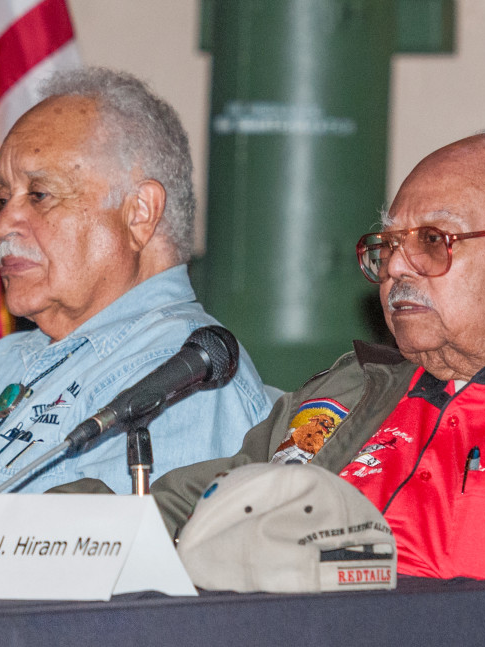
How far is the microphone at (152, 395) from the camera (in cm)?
379.1
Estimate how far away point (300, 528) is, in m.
3.558
